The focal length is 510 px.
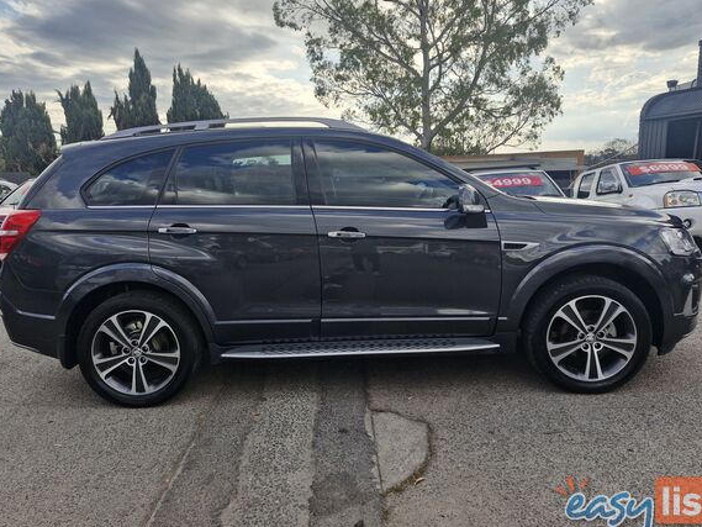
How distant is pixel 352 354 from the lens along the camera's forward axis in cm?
329

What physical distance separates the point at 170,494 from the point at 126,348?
1.21 metres

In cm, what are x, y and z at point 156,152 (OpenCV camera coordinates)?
(-132, -75, 340)

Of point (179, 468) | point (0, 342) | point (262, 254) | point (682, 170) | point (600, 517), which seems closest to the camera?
point (600, 517)

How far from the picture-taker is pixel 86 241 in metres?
3.26

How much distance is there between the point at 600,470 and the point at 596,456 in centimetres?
14

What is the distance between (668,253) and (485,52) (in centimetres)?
2158

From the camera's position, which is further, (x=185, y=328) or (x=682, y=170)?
(x=682, y=170)

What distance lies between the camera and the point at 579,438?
2.87 metres

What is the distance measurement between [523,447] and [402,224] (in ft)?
4.89

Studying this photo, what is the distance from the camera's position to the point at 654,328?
348cm

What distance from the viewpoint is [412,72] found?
2284cm

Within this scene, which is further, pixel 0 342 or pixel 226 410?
pixel 0 342

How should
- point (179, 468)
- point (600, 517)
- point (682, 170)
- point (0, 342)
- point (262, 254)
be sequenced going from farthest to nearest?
point (682, 170), point (0, 342), point (262, 254), point (179, 468), point (600, 517)

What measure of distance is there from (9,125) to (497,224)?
52288 mm

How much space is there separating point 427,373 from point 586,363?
43.5 inches

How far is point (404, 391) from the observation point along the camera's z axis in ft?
11.7

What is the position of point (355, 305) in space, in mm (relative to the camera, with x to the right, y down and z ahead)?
(33, 277, 3350)

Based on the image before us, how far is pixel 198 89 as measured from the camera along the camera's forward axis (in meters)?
45.7

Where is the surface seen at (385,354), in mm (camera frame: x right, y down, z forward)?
(226, 597, 3321)

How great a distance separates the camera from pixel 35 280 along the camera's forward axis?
3300mm

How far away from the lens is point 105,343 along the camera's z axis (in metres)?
3.39

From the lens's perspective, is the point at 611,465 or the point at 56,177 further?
the point at 56,177
